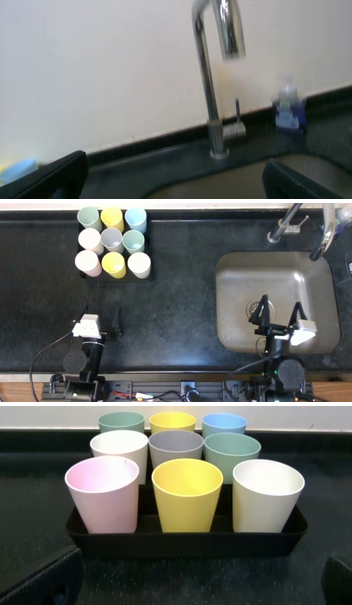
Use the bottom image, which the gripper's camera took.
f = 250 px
**Between the pink cup @ (102, 493) and the cream cup @ (267, 494), what's the distance?
A. 10.6 cm
B. 16.4 cm**
B

**How wide should I open the fingers to get around the pink cup @ (102, 493)?
A. 6.8 cm
B. 13.8 cm
C. 56.3 cm
D. 27.8 cm**
A

**open gripper how much for the cream cup @ (267, 494)?
A. 1.7 cm
B. 7.0 cm
C. 3.5 cm
D. 0.9 cm**
B

